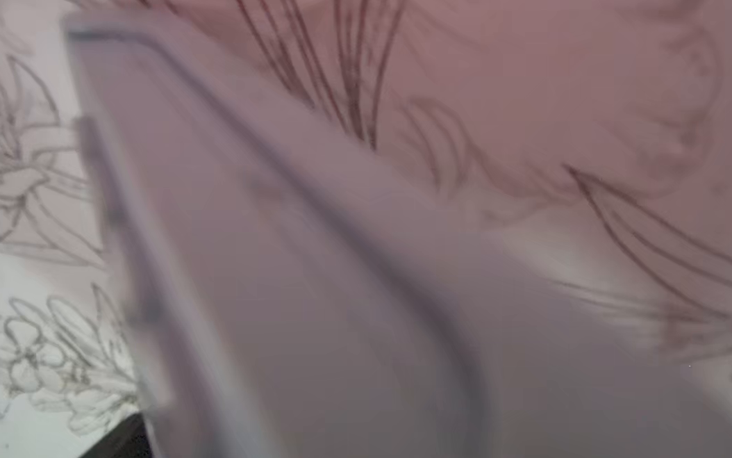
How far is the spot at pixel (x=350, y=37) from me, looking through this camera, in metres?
0.062
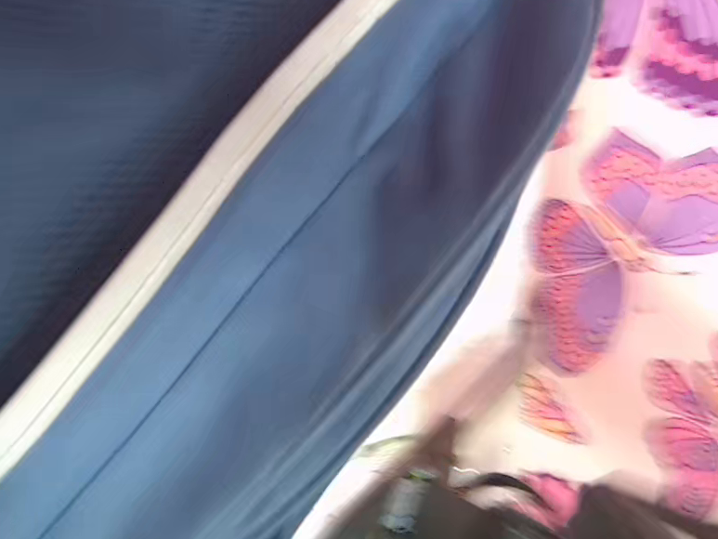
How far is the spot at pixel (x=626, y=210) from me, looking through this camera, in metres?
0.688
